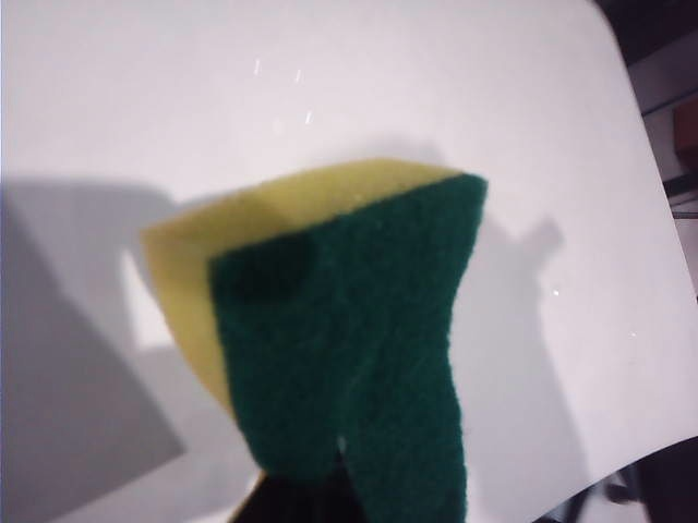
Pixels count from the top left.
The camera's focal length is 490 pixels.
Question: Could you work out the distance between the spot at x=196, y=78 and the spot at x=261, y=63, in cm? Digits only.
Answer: 3.9

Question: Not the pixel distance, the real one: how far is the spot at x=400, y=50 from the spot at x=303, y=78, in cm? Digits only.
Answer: 8.9

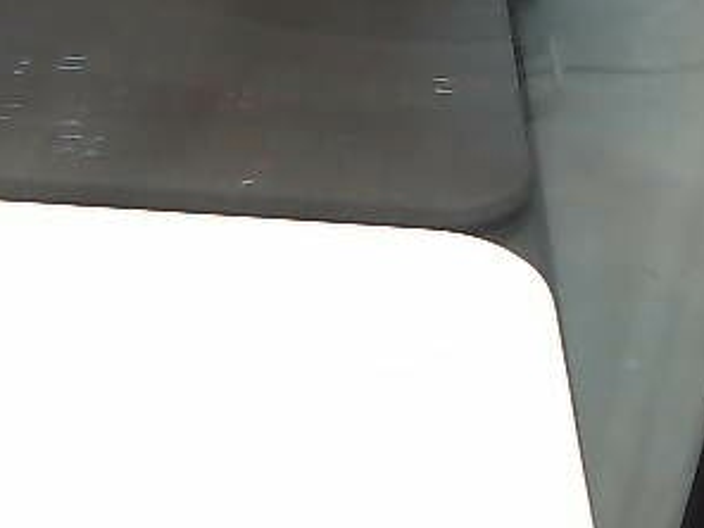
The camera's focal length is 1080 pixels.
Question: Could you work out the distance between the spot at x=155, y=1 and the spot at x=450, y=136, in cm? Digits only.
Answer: 23.8

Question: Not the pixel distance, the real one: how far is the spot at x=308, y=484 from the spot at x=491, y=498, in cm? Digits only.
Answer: 5.8

